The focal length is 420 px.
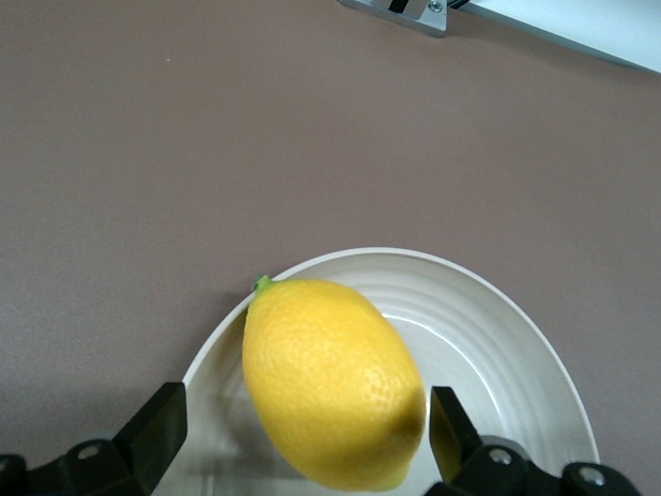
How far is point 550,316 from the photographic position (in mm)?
239

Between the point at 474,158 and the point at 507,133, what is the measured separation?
0.04 meters

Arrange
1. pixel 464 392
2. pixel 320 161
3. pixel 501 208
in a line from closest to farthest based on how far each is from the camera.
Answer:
pixel 464 392, pixel 320 161, pixel 501 208

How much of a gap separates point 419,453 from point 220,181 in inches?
6.43

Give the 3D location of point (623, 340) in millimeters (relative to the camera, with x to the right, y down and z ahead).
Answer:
(177, 56, 247)

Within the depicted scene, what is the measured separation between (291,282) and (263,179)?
8.1 cm

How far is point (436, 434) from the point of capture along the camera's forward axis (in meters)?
0.14

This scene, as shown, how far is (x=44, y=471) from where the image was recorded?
10.4 centimetres

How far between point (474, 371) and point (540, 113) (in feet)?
0.66

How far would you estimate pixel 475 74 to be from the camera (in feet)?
0.97

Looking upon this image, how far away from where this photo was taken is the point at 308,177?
0.745ft

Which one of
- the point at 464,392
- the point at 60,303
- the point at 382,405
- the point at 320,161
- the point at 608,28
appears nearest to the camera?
the point at 382,405

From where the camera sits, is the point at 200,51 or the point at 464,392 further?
the point at 200,51

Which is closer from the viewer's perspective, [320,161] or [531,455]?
[531,455]

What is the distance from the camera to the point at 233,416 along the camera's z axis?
0.549 feet

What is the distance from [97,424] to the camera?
16.3 centimetres

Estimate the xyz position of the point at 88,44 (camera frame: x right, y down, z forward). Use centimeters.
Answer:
(-12.9, -10.8, 22.0)

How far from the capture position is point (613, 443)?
22.1 cm

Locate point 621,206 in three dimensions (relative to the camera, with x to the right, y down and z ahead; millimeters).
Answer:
(206, -29, 288)

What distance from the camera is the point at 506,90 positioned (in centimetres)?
29.8

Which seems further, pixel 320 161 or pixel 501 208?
pixel 501 208

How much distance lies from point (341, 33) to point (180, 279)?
0.19 m

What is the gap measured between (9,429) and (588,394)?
274mm
